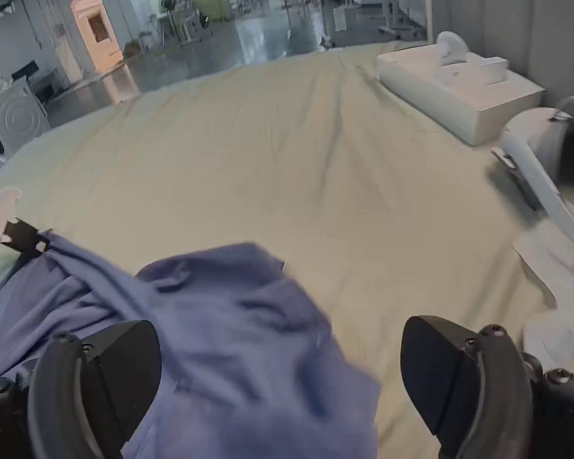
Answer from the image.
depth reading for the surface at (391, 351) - 8.2 inches
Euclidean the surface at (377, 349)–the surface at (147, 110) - 32.1 inches
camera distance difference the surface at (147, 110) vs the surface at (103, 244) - 13.6 inches
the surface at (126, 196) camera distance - 16.4 inches
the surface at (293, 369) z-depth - 7.8 inches
